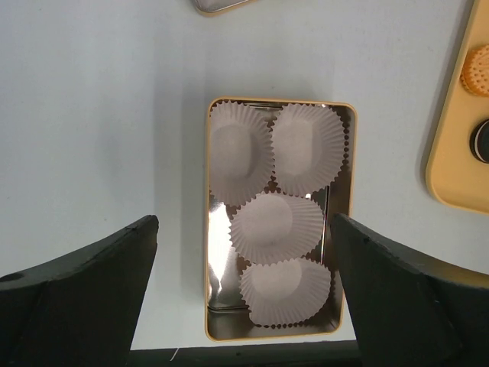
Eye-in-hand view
**Question:** Which side of the image centre is crowded by the orange cookie, right or left?
A. left
B. right
**Answer:** B

**Question:** Would pushing the orange cookie toward the gripper mean moving it rightward in the camera's view?
A. yes
B. no
**Answer:** B

**Question:** Which side edge of the frame is the yellow tray seen at (457,179) closest to: left or right?
A. right
B. left
**Answer:** A

